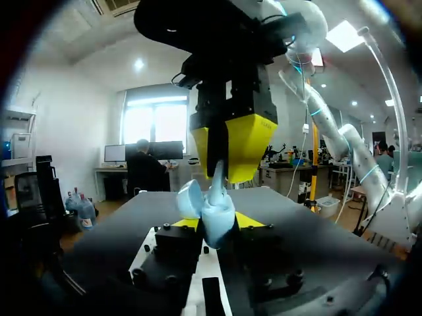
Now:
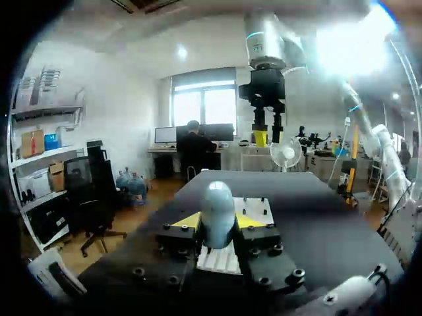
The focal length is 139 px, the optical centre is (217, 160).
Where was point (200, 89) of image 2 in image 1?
[151, 105]
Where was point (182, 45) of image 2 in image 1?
[139, 57]
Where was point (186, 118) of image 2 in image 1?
[136, 135]
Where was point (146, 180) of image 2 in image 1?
[96, 202]
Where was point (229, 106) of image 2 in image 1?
[179, 123]
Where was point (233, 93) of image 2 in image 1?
[184, 109]
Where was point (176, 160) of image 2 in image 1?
[125, 181]
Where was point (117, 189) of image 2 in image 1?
[67, 212]
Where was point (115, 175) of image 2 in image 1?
[64, 196]
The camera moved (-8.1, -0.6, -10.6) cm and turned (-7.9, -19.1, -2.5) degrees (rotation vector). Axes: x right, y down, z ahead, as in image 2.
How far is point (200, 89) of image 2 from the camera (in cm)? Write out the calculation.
In image 1: (151, 105)
Lens distortion: too large to triangulate
Estimated depth ≈ 292.5 cm
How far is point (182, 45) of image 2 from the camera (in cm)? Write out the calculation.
In image 1: (139, 57)
Lens distortion: too large to triangulate
Estimated depth ≈ 175.5 cm
